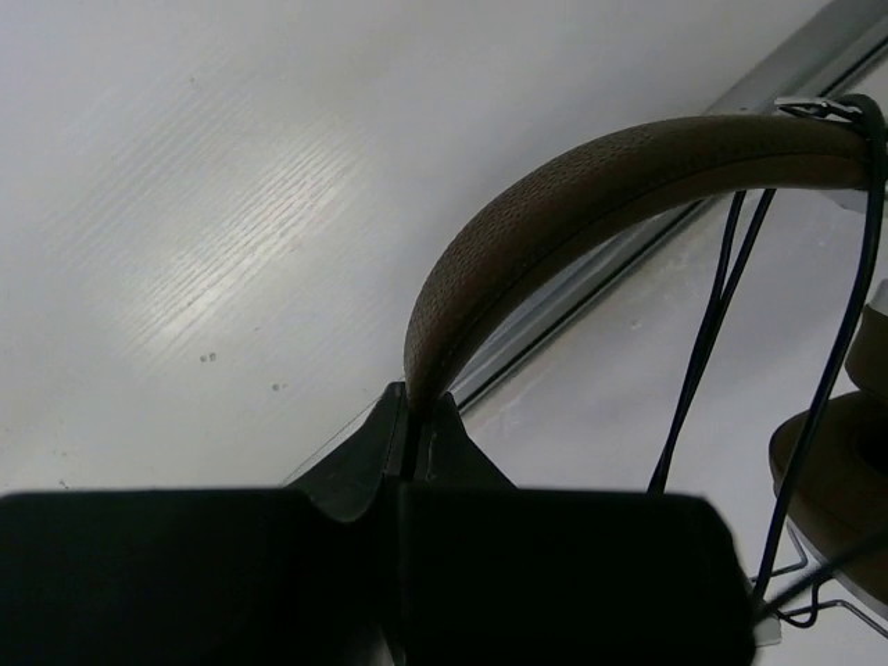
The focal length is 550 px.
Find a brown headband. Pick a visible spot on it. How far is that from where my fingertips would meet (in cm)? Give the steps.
Where the fingertips would meet: at (421, 399), depth: about 14.9 cm
Brown headband: at (640, 172), depth: about 9.9 cm
Ahead = object depth - fingertip depth = 9.9 - 14.9 = -5.0 cm
Right of the fingertips: about 4.2 cm
Down from the fingertips: about -4.7 cm
Total distance = sqrt(ahead^2 + right^2 + down^2) = sqrt((-5.0)^2 + 4.2^2 + (-4.7)^2) = 8.0 cm
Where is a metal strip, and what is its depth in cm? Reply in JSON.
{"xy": [824, 58], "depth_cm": 29.7}
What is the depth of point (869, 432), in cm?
15.8
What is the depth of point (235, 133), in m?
0.275
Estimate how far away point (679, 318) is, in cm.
31.9
